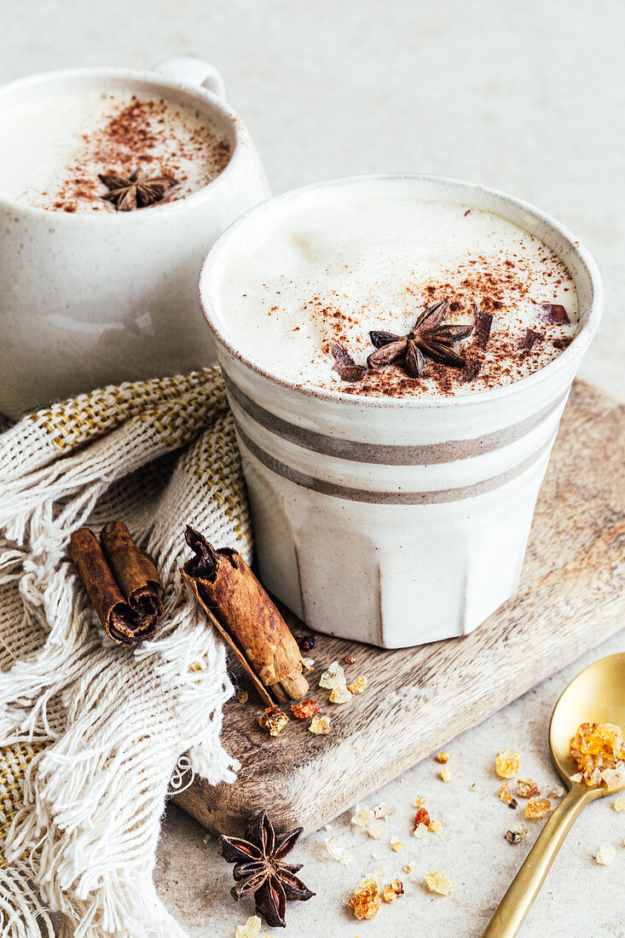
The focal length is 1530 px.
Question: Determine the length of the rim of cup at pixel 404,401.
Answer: around 3 inches

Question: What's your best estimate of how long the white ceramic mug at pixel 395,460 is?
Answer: around 4 inches

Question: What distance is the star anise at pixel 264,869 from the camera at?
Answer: around 13 inches

